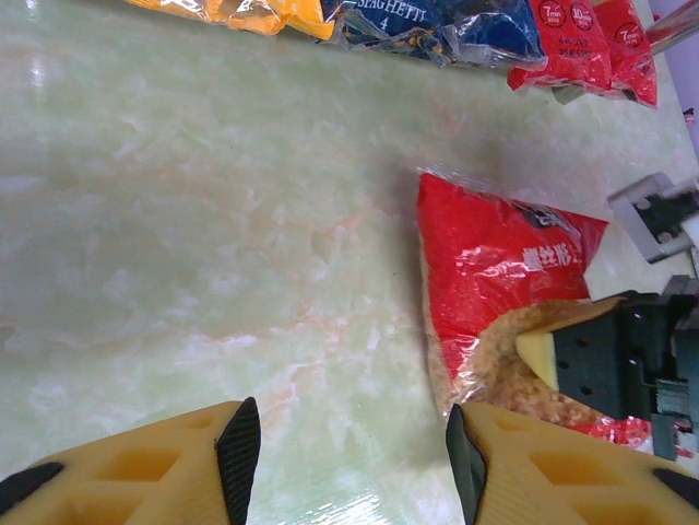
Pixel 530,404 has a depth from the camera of 10.3 in.
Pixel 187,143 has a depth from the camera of 9.0 in.
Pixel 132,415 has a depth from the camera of 7.4 in.
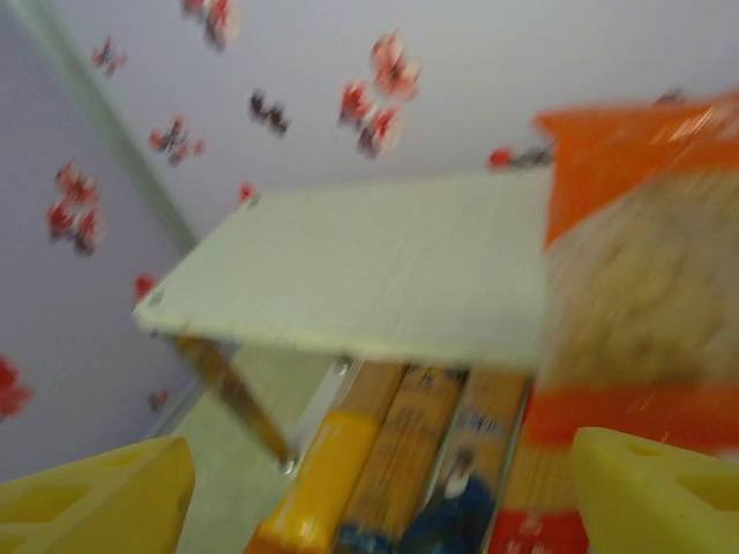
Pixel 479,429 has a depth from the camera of 18.9 in.
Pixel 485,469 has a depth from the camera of 17.6 in.
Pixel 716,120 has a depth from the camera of 8.8 in.
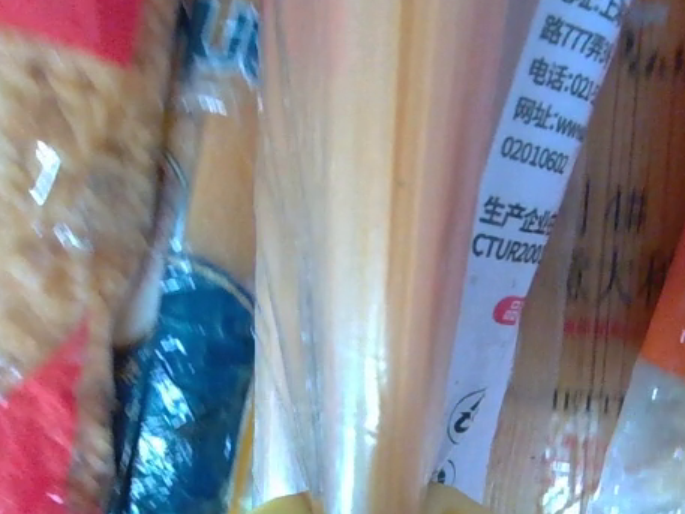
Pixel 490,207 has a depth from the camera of 3.5 in.
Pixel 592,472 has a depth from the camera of 5.9 in.
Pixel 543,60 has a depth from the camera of 3.4 in.
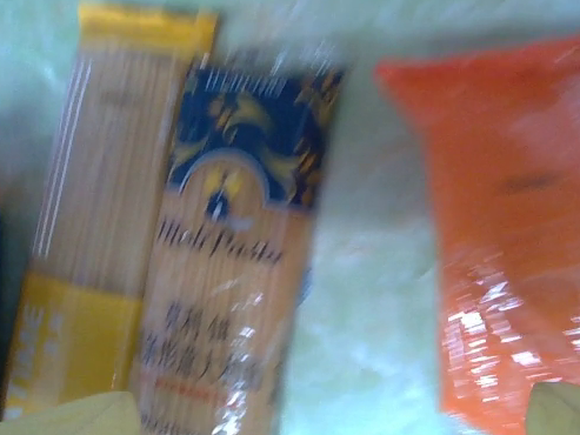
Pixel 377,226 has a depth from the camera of 8.7 in.
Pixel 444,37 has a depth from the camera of 8.7 in.
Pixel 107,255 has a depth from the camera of 9.6 in.
